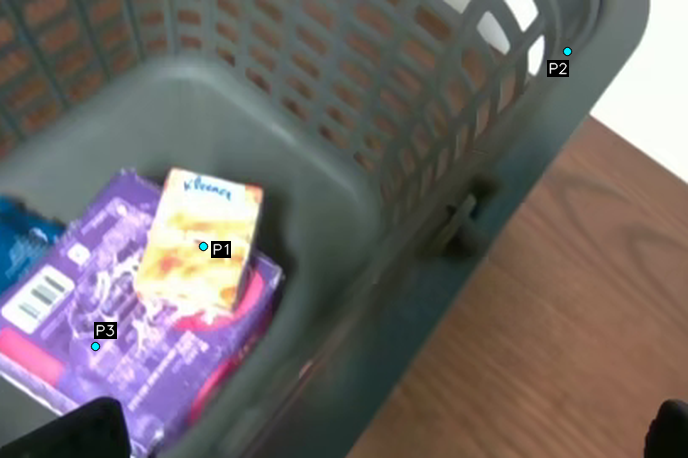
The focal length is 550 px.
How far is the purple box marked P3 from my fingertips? 246 mm
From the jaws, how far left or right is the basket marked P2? 68 mm to the right
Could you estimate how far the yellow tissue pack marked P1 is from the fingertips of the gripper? 228 mm
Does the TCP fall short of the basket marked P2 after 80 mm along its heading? yep
